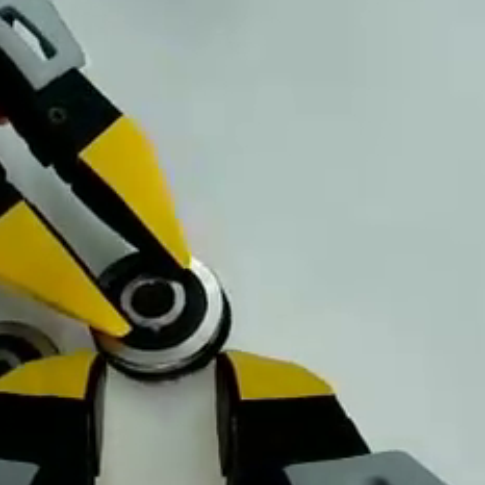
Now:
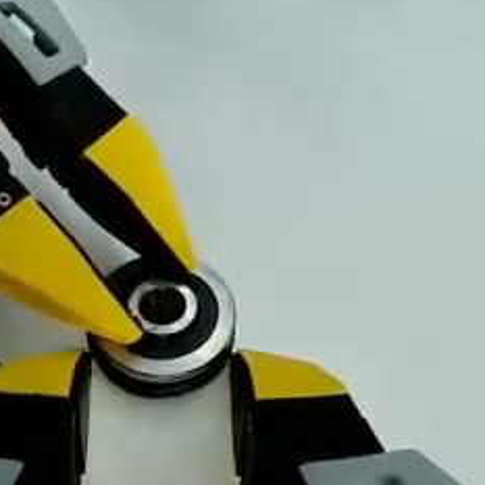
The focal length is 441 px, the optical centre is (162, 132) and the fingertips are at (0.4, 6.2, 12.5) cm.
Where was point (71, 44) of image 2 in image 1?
[68, 46]
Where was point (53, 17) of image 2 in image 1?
[51, 18]
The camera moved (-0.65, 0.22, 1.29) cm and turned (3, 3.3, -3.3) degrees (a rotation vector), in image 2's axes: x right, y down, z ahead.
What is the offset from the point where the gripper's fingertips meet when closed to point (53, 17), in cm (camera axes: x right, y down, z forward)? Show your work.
In image 1: (51, 18)
Lens distortion: too large to triangulate
Estimated depth ≈ 13.4 cm
Right of the camera ≈ -3.5 cm
Down from the camera ≈ -3.6 cm
From the fingertips = (right, down, depth) − fingertips = (-3.5, -3.6, 13.4) − (0.4, 6.2, 12.5) = (-3.9, -9.8, 0.9) cm
Between the fingers? no
